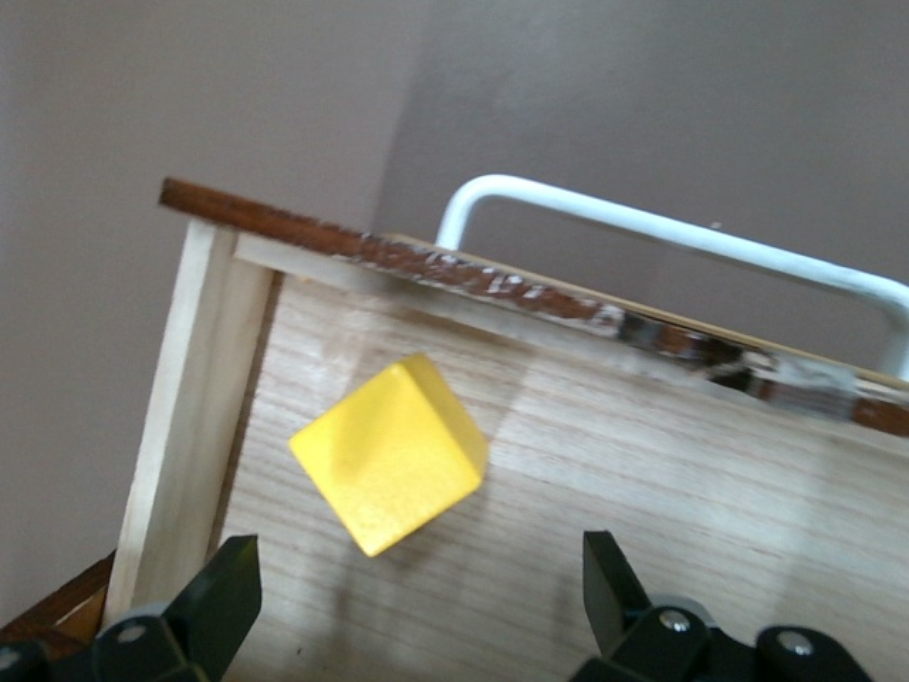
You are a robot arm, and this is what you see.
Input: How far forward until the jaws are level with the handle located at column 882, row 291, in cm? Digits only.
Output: 2.0
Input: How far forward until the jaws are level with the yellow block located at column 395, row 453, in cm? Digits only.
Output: 1.6
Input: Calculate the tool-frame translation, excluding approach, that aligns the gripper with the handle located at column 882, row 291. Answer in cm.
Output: right 14.9 and up 7.4
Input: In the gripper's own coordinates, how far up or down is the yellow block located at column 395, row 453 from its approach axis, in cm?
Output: up 2.2
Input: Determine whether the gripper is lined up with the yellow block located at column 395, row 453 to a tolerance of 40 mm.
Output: Yes
